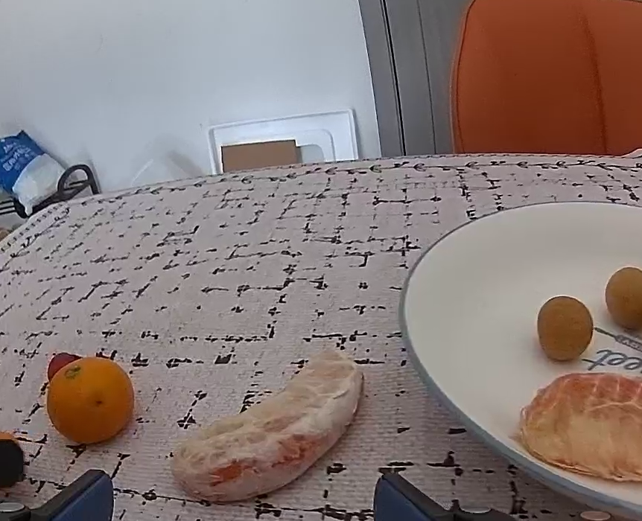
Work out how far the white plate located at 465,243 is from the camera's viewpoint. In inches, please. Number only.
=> 10.1
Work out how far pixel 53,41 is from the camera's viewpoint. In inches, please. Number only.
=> 65.5
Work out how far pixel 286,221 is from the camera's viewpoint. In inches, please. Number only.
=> 15.5
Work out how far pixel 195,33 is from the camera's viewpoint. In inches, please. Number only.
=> 64.0
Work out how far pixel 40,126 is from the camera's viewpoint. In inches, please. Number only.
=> 71.3
